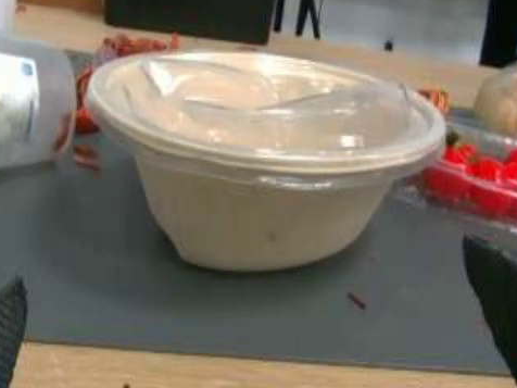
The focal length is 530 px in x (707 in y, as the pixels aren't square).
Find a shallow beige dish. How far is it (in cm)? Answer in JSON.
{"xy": [293, 180], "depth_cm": 22.5}
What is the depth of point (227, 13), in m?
0.712
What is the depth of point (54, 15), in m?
0.705
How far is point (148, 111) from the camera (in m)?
0.259
